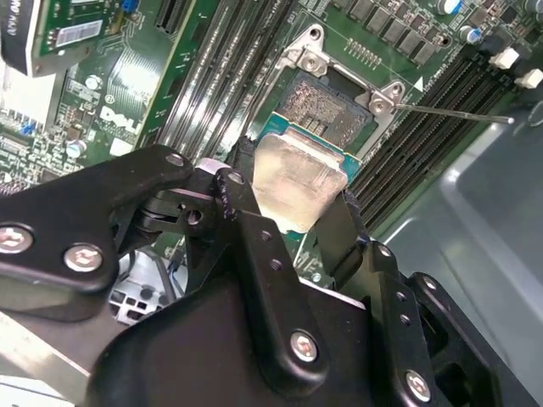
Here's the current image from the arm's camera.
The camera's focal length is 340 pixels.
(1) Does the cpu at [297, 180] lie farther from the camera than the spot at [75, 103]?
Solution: no
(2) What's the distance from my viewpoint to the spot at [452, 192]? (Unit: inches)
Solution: That's 8.2 inches.
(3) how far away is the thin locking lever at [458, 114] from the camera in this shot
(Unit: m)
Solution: Estimated at 0.145 metres.
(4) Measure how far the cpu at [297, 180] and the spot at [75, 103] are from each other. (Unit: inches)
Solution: Roughly 5.6 inches.
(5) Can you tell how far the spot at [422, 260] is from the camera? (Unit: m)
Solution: Estimated at 0.205 metres.
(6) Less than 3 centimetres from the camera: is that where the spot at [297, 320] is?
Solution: no
